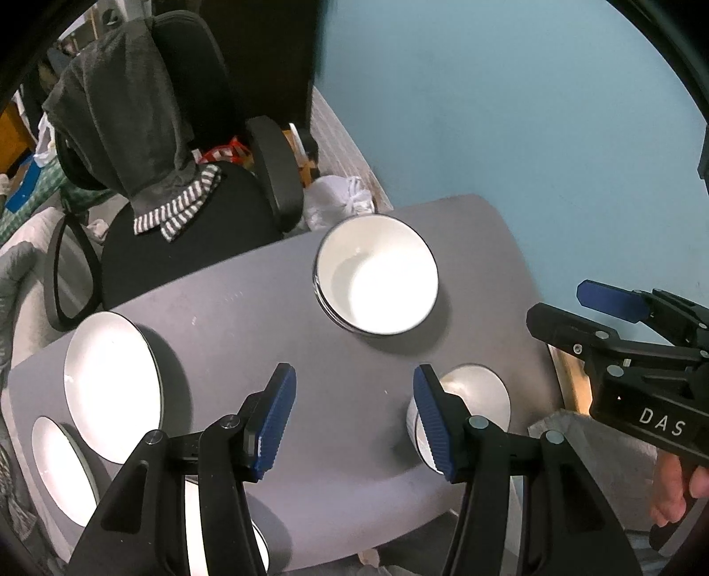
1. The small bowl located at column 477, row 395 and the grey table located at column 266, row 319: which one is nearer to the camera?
small bowl
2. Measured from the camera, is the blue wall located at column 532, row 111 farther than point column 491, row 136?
nope
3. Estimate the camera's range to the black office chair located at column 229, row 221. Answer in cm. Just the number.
53.2
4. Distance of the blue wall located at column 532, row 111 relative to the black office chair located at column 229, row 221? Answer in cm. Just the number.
58.7
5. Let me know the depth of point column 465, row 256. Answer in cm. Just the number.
33.4
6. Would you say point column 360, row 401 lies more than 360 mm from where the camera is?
nope
